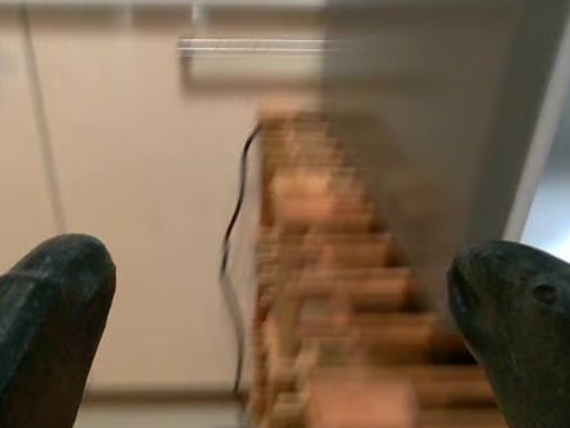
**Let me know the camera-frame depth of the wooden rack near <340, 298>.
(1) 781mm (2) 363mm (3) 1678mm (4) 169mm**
2

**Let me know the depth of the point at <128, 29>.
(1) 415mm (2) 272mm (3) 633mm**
3

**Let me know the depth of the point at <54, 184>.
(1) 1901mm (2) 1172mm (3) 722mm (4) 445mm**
3

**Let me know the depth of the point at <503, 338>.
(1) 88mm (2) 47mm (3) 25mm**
1

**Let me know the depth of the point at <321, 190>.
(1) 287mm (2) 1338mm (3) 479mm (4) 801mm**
3

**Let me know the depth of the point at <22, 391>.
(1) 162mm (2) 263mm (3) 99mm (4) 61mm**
4

